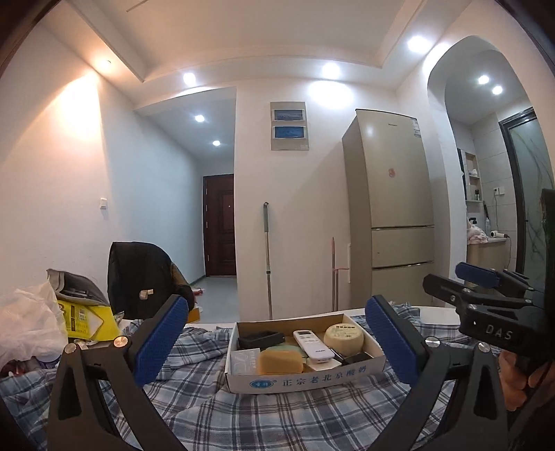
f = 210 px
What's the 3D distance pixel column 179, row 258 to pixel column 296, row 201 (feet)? approx. 7.8 ft
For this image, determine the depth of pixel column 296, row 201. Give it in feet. approx. 5.7 ft
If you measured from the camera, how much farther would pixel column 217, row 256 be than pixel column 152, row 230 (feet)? approx. 6.5 ft
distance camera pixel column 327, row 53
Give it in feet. approx. 4.5 ft
